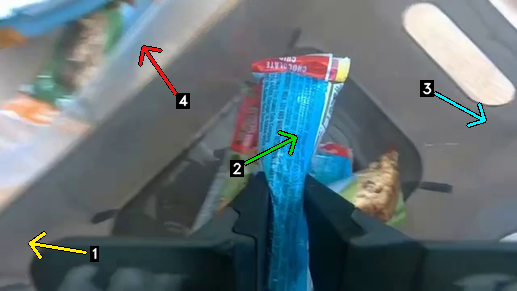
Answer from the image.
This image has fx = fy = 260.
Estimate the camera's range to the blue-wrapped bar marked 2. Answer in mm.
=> 94mm.
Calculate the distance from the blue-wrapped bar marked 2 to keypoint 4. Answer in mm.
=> 122mm.
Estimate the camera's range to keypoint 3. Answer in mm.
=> 181mm.
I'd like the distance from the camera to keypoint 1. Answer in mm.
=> 146mm.
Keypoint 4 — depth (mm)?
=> 161mm.
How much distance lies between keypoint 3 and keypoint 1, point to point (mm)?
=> 296mm.
